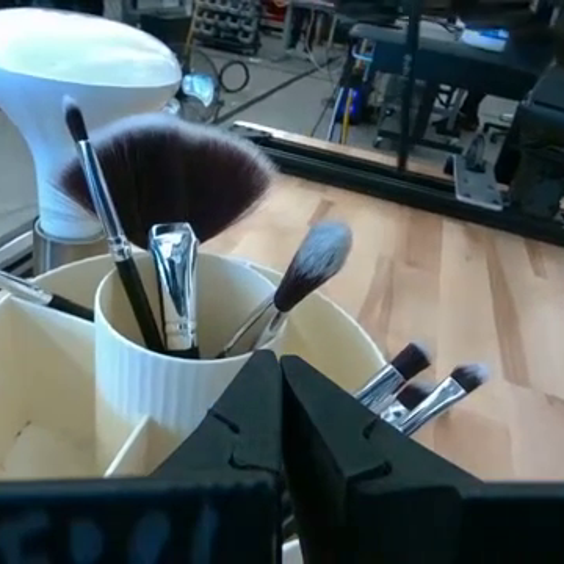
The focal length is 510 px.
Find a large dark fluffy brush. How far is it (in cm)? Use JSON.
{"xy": [190, 174], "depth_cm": 17.8}
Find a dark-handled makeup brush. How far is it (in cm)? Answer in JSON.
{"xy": [321, 253], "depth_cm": 12.3}
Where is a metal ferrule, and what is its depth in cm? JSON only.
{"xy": [173, 249], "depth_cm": 17.6}
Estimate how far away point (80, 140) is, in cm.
15.1
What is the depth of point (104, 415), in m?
0.17
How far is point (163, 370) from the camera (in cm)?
14.3
